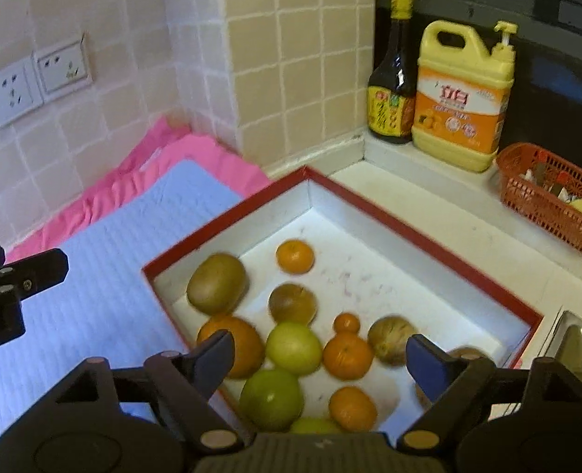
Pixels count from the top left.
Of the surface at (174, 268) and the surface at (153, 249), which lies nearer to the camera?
the surface at (174, 268)
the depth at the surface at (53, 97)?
16.2 in
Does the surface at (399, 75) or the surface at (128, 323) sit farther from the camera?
the surface at (399, 75)
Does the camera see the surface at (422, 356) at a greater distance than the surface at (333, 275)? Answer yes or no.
no
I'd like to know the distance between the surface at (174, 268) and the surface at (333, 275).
6.6 in
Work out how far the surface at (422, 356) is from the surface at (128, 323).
13.6 in
